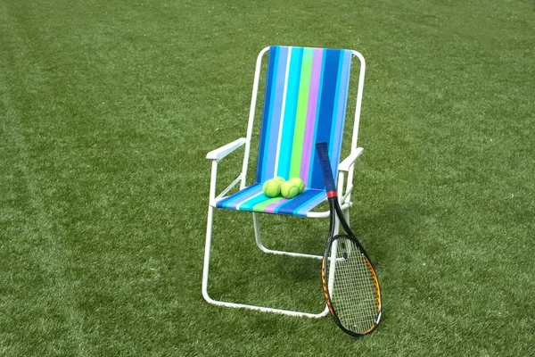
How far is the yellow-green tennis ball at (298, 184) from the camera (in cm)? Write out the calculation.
Endpoints: (292, 177), (302, 192)
Real size ≈ 9.5 cm
Size in pixels = √((302 − 292)² + (192 − 177)²) = 18 px
Focal length ≈ 750 px
Depth = focal length × real size / size in pixels = 750 × 9.5 / 18 = 395.8 cm
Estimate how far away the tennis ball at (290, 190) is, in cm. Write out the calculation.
Endpoints: (280, 190), (298, 190)
Real size ≈ 9.2 cm
Size in pixels = 298 − 280 = 18 px
Depth = focal length × real size / size in pixels = 750 × 9.2 / 18 = 383.3 cm
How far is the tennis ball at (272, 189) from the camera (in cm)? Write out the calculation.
Endpoints: (271, 178), (271, 198)
Real size ≈ 9.7 cm
Size in pixels = 198 − 178 = 20 px
Depth = focal length × real size / size in pixels = 750 × 9.7 / 20 = 363.7 cm
